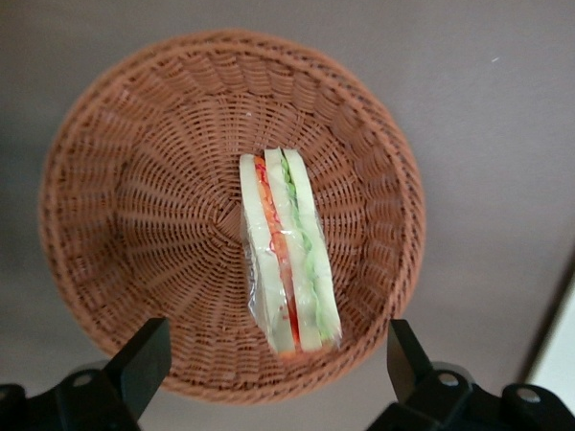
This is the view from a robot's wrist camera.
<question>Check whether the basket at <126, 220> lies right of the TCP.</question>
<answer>No.</answer>
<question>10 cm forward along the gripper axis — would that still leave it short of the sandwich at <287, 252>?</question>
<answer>No.</answer>
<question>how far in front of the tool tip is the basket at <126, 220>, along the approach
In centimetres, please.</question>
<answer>16.4 cm.</answer>
